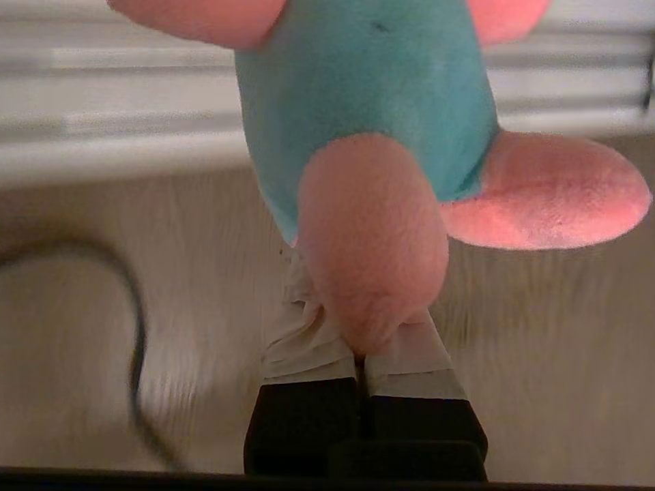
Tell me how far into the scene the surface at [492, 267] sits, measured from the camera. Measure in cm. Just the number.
65.4

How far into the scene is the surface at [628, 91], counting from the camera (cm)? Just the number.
54.9

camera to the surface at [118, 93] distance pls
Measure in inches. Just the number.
12.9

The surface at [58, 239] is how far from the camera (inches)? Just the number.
15.7

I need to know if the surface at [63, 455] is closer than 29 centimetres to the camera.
no

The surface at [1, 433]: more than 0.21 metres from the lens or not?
yes

